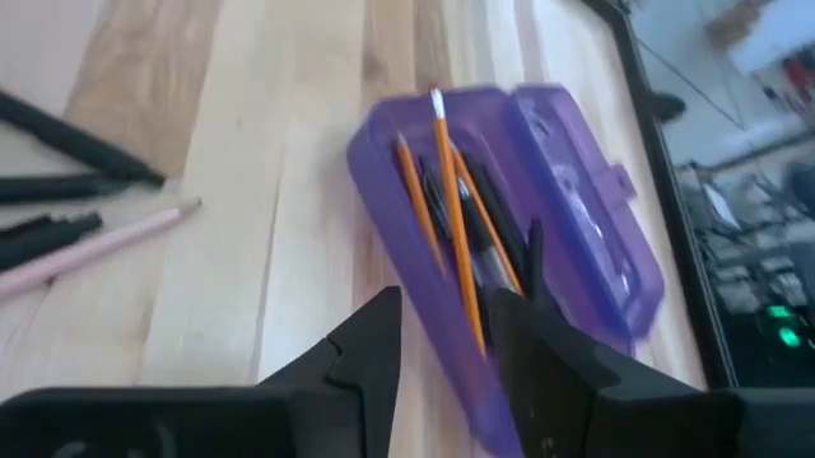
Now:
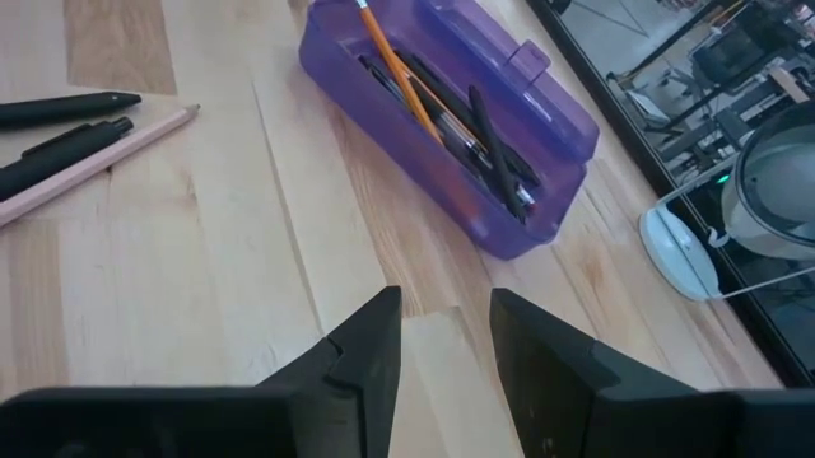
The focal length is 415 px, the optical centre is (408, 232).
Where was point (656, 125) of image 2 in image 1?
[723, 229]
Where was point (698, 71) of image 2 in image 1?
[788, 186]
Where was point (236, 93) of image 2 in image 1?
[254, 185]
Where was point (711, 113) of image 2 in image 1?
[787, 236]
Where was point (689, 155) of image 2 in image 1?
[747, 273]
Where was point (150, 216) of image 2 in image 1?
[79, 353]
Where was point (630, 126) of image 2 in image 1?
[701, 285]
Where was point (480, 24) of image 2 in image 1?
[572, 128]
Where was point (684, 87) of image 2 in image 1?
[767, 197]
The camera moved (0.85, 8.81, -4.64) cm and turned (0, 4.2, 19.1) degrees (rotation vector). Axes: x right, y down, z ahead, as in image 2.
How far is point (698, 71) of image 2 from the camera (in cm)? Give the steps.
In image 1: (788, 186)
Lens distortion: small
Without the rotation = (788, 186) rotated by (0, -4.2, -19.1) degrees = (703, 79)
Disparity in y = 79 - 71 = 8 px, too small to triangulate
Depth by eye ≈ 300.6 cm
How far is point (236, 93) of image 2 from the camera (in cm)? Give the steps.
In image 1: (254, 185)
Lens distortion: small
Without the rotation = (254, 185) rotated by (0, -4.2, -19.1) degrees = (212, 243)
Disparity in y = 243 - 93 = 150 px
Pixels from centre = 243 - 232 = 11 px
Depth = (focal length * move down - pixels from centre * move ahead) / disparity = (415 * 8.81 - 11 * (-4.64)) / 150 = (3656.15 - (-51.04)) / 150 = 3707.19 / 150 = 24.7 cm
